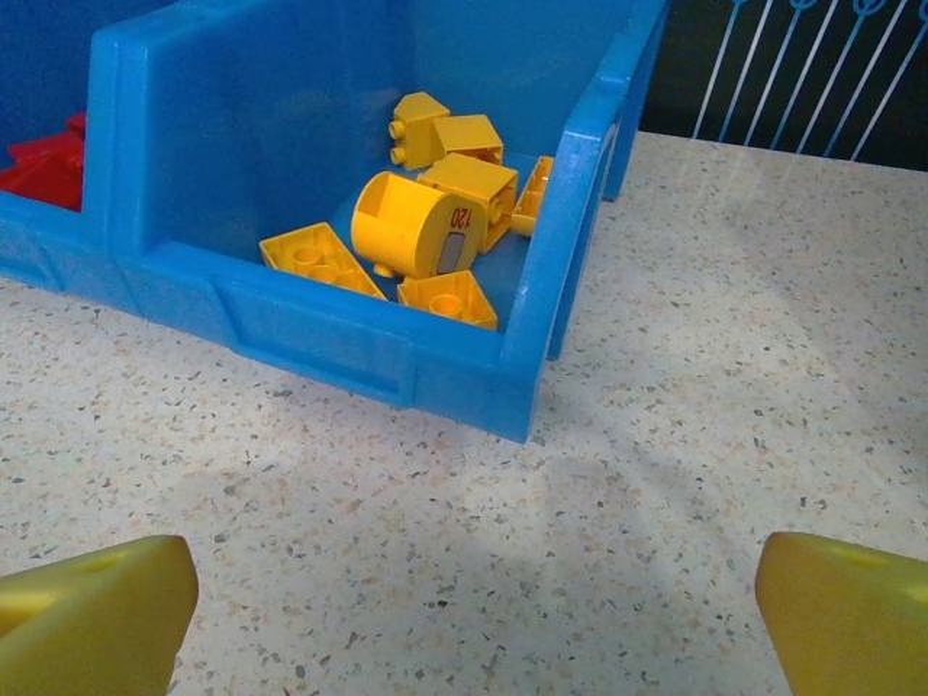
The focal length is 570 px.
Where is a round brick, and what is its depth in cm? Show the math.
Location: (408, 225)
Opposite edges: (402, 277), (431, 187)
Size in pixels = √((431 - 402)² + (277 - 187)²) = 95 px
Actual size ≈ 3.8 cm
Distance = focal length × actual size / size in pixels = 570 × 3.8 / 95 = 22.8 cm
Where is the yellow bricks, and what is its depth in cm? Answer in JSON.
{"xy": [464, 176], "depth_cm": 27.4}
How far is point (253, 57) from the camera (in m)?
0.218
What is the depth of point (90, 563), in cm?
8.0
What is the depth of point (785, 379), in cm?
23.8
